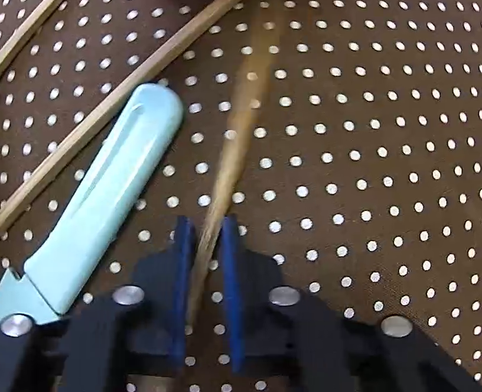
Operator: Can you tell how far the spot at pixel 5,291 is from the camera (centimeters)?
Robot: 10.7 centimeters
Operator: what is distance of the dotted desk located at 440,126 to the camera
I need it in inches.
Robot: 5.1 inches
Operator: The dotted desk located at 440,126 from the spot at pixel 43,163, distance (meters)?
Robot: 0.151 meters
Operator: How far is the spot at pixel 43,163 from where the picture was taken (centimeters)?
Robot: 11.4 centimeters
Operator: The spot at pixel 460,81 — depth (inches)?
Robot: 5.2 inches
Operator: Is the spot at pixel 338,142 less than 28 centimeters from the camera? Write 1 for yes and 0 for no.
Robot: 1
